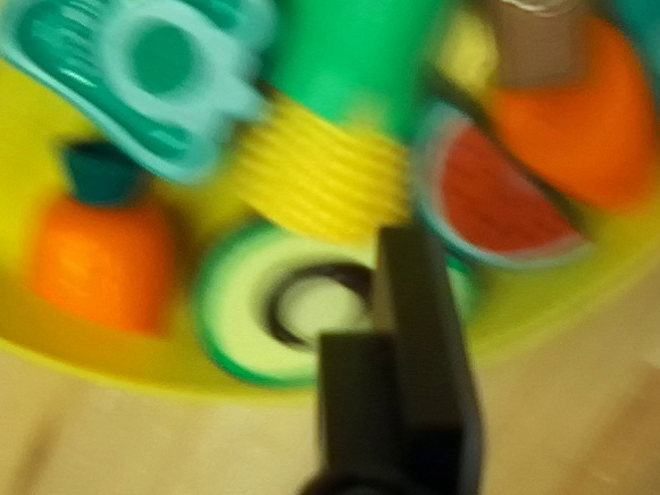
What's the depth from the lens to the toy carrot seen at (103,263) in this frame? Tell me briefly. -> It's roughly 26.7 centimetres from the lens.
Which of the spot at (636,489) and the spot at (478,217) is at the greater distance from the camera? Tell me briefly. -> Probably the spot at (636,489).
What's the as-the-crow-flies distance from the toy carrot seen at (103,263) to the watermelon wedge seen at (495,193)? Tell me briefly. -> Around 9.1 centimetres.
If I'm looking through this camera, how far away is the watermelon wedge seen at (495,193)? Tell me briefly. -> I'd say 28.0 centimetres.
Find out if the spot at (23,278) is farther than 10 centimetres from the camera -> yes
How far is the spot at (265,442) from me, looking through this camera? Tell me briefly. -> It's 34.2 centimetres away.
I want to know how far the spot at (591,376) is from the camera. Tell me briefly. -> Close to 34.1 centimetres.
